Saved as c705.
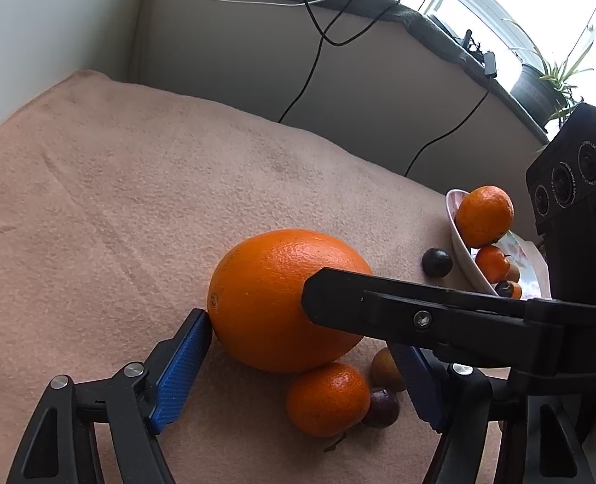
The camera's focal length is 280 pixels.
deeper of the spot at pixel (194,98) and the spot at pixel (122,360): The spot at pixel (194,98)
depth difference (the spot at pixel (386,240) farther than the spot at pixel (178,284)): 9 cm
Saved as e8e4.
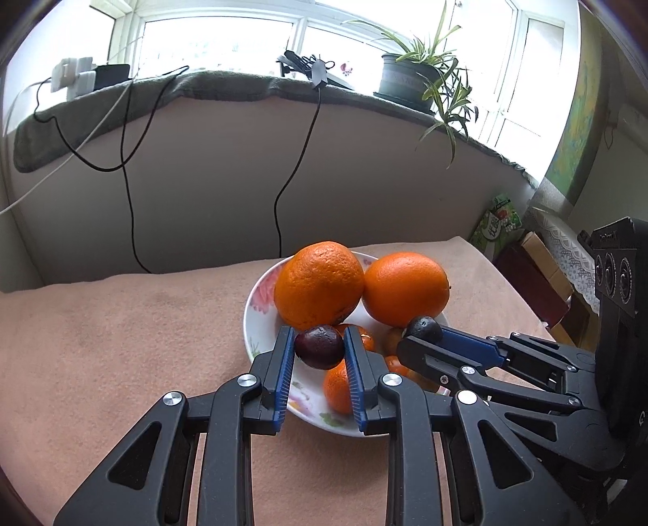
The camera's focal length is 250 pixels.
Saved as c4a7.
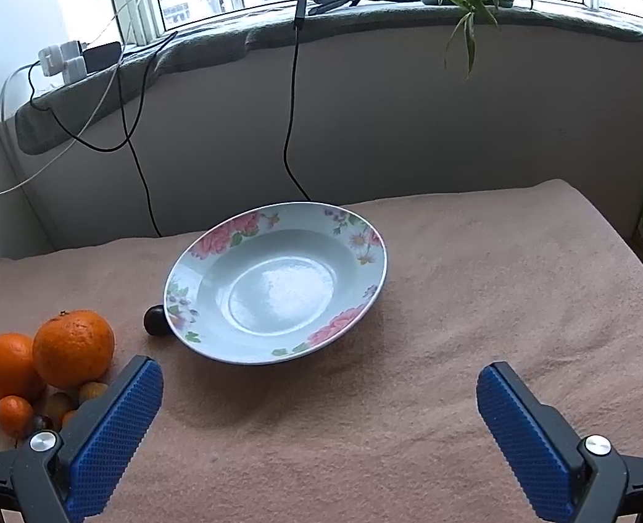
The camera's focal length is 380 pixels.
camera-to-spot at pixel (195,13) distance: 102 cm
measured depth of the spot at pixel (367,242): 31 cm
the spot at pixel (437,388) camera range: 23 cm
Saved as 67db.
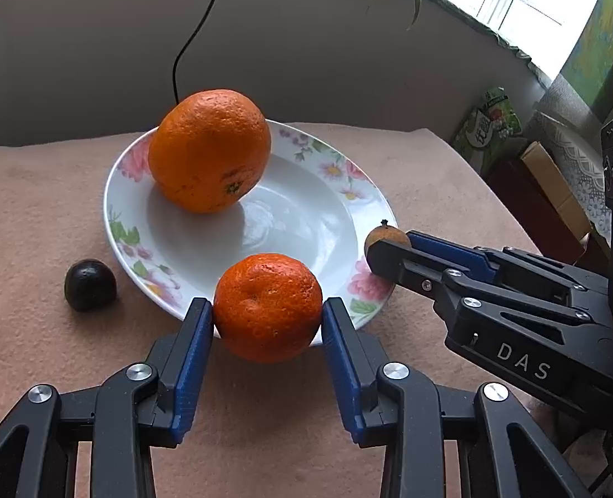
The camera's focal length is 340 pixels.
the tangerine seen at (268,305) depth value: 11 cm
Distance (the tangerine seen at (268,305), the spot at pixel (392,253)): 8 cm
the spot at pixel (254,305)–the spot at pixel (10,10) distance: 37 cm
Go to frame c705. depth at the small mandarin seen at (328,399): 10 cm
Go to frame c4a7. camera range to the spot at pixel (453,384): 23 cm
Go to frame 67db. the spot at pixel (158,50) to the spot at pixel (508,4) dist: 209 cm
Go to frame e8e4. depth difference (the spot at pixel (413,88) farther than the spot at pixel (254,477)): 26 cm
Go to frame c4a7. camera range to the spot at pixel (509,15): 38 cm
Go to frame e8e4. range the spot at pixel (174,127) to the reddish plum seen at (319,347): 31 cm
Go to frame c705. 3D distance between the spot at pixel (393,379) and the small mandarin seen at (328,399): 5 cm
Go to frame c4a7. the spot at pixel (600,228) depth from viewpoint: 31 cm
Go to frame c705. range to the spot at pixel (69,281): 11 cm
